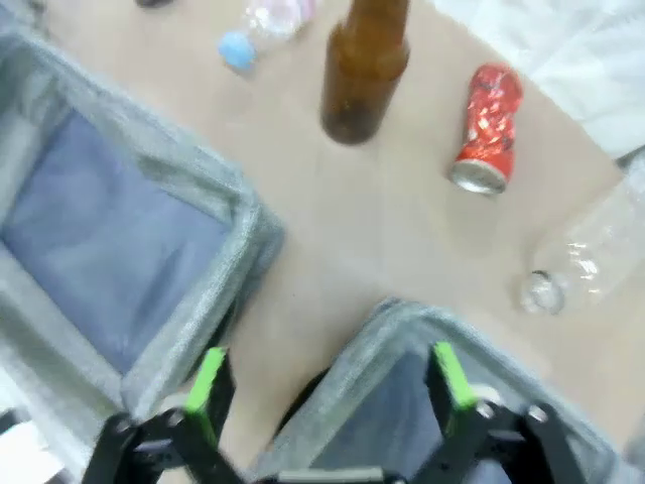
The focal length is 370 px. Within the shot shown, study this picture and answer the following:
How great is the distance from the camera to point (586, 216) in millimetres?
323

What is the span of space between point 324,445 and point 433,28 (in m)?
0.43

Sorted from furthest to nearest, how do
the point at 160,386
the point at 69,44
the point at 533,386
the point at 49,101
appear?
1. the point at 69,44
2. the point at 49,101
3. the point at 533,386
4. the point at 160,386

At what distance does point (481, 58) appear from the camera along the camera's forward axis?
342 mm

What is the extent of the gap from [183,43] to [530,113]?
0.38 metres

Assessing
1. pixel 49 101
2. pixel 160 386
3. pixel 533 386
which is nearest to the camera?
pixel 160 386

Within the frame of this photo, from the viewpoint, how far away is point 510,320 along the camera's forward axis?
1.005 ft

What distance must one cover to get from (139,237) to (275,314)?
0.14 metres

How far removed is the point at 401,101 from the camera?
1.070 ft

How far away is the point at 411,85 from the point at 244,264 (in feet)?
0.80

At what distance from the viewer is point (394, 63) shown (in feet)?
0.67

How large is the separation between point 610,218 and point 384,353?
30.3cm

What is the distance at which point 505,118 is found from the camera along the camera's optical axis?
0.29 m

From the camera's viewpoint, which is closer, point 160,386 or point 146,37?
point 160,386

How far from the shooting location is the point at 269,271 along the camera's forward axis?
30.3 centimetres

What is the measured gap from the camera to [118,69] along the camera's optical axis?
31.7 centimetres

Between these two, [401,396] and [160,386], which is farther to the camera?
[401,396]

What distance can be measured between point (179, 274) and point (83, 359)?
125mm

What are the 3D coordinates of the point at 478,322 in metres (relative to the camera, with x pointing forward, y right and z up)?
(0.305, 0.140, -0.066)

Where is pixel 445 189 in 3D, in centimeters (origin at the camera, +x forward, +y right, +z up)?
(31.8, 11.2, 5.5)

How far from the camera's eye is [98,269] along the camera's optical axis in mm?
288

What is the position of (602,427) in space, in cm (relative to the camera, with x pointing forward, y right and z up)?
(29.4, 31.9, -20.4)
